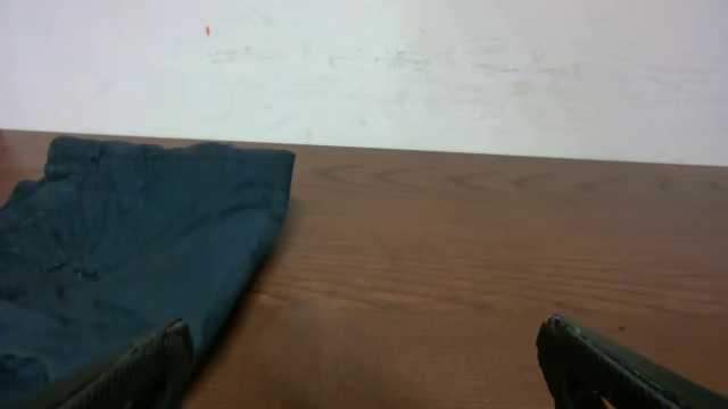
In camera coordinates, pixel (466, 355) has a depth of 28.5 cm.
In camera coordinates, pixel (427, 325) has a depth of 30.7 cm.
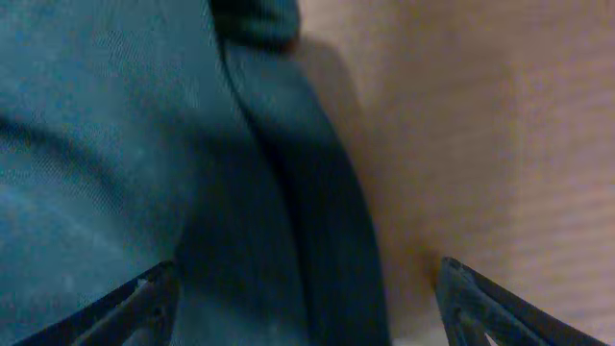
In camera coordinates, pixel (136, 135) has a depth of 9.0 cm.
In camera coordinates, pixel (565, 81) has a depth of 9.1 cm.
